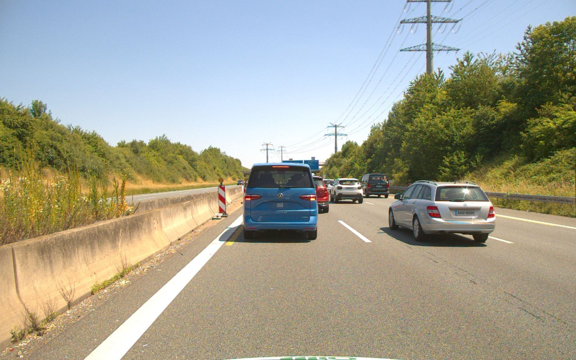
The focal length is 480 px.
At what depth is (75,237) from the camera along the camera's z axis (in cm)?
620

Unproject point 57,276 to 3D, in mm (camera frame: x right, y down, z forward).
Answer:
(-2717, 1094, 5587)

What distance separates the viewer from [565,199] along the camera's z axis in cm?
2210

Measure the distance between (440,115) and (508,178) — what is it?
22.5 m

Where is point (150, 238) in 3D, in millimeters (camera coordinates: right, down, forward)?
(-2792, 1147, 9528)

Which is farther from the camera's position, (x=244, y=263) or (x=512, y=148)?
(x=512, y=148)

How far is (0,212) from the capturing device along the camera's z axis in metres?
6.26

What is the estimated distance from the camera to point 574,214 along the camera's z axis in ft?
67.8

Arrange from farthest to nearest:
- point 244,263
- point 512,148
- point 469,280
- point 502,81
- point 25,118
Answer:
point 25,118, point 502,81, point 512,148, point 244,263, point 469,280

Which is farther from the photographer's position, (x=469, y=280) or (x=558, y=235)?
(x=558, y=235)

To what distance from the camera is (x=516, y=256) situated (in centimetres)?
963

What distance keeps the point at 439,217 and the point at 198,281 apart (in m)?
6.20

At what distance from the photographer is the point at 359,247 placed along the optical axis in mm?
10716

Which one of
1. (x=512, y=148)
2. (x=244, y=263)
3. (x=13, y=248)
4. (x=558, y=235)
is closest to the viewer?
(x=13, y=248)

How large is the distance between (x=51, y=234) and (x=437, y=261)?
6447 millimetres

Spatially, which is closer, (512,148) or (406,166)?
(512,148)

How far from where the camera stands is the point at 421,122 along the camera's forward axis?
5532 centimetres

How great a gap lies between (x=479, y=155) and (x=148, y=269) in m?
41.3

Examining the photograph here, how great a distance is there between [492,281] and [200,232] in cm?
847

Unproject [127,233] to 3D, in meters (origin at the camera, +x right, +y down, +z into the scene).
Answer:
(-2.78, 0.91, 8.13)

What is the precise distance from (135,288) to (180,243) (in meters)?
4.74

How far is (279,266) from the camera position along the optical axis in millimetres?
8451

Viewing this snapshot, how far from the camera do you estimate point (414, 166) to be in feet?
186
